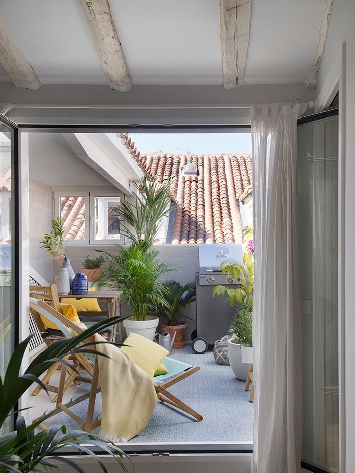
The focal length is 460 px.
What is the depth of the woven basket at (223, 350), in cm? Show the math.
Edge pixels: (229, 329), (222, 365)
Actual size: about 40.0 cm
Size in the image = sqrt((229 - 222)^2 + (365 - 329)^2) = 37 px
Depth = focal length * actual size / size in the image = 460 * 40.0 / 37 = 497.3 cm
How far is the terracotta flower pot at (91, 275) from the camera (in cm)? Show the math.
Edge pixels: (81, 271), (102, 271)
Actual size: about 27.4 cm
Size in the image = 102 - 81 = 21 px
Depth = focal length * actual size / size in the image = 460 * 27.4 / 21 = 600.2 cm
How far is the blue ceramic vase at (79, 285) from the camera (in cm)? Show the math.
Edge pixels: (79, 272), (79, 295)
Actual size: about 23.5 cm
Size in the image = 295 - 272 = 23 px
Depth = focal length * actual size / size in the image = 460 * 23.5 / 23 = 470.0 cm
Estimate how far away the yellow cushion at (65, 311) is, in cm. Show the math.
Edge pixels: (42, 322), (77, 311)
Actual size: about 31.3 cm
Size in the image = sqrt((77 - 42)^2 + (322 - 311)^2) = 37 px
Depth = focal length * actual size / size in the image = 460 * 31.3 / 37 = 389.1 cm
